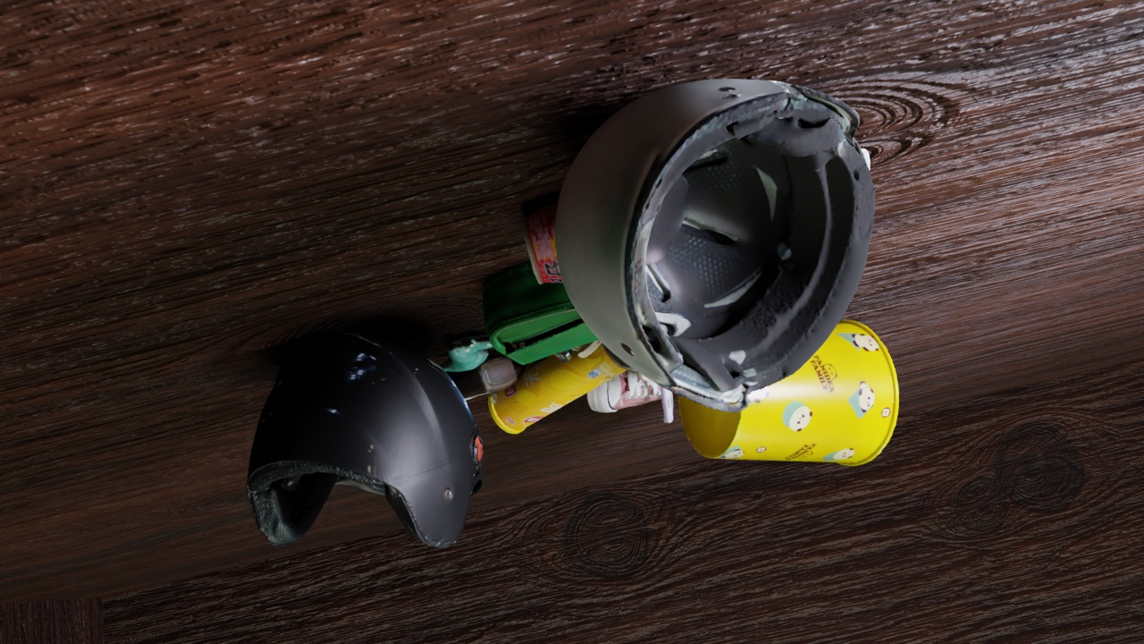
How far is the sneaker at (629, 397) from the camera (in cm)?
119.8
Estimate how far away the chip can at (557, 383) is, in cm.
108.8
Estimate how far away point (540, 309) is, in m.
0.805
